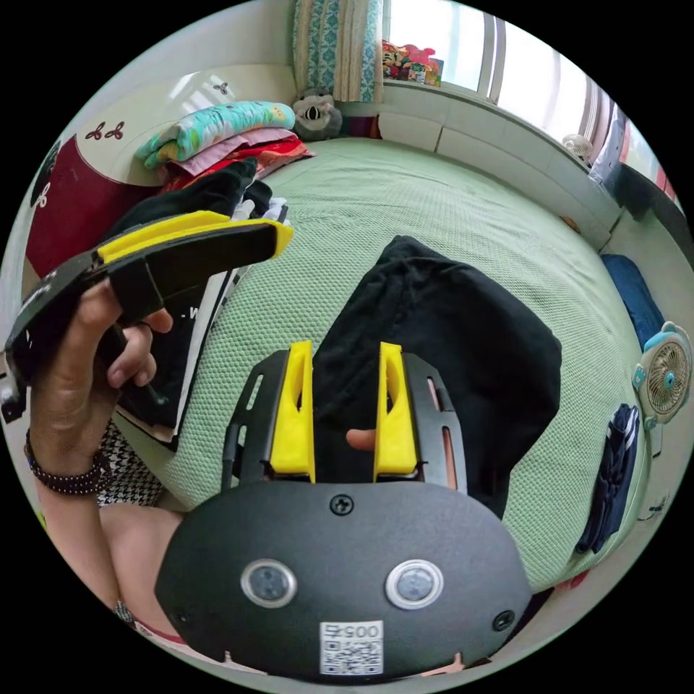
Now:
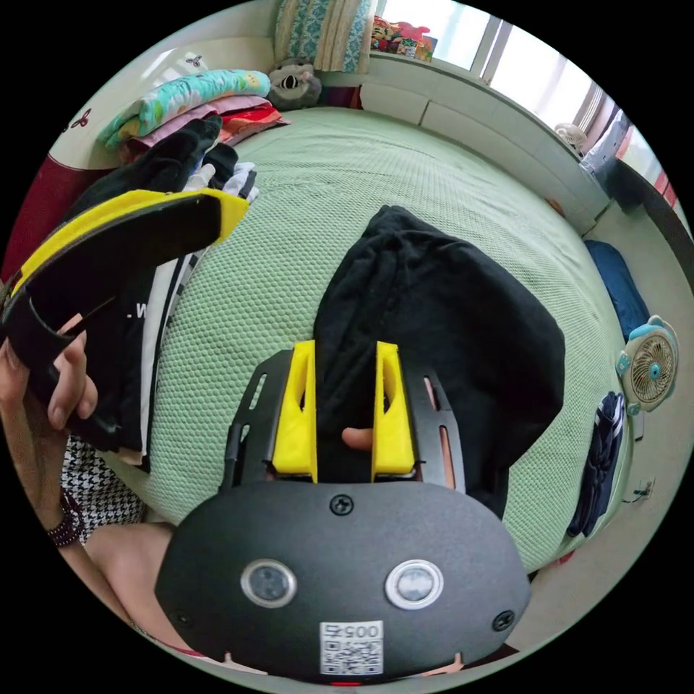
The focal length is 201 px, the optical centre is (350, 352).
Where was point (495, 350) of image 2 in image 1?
[491, 358]
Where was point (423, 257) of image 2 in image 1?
[427, 280]
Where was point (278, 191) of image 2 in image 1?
[307, 223]
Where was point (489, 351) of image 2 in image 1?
[485, 359]
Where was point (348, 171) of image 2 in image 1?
[367, 204]
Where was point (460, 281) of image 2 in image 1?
[460, 299]
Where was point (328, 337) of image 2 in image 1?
[342, 344]
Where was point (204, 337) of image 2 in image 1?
[242, 341]
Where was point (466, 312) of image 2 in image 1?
[465, 326]
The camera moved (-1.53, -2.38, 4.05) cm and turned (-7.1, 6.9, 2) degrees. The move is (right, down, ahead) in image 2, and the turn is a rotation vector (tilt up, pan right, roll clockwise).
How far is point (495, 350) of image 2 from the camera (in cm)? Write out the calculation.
Same point in image 1: (491, 358)
Lens distortion: too large to triangulate
Depth: about 19.5 cm
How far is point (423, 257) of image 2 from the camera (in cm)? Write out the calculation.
Same point in image 1: (427, 280)
Lens distortion: too large to triangulate
Depth: about 22.4 cm
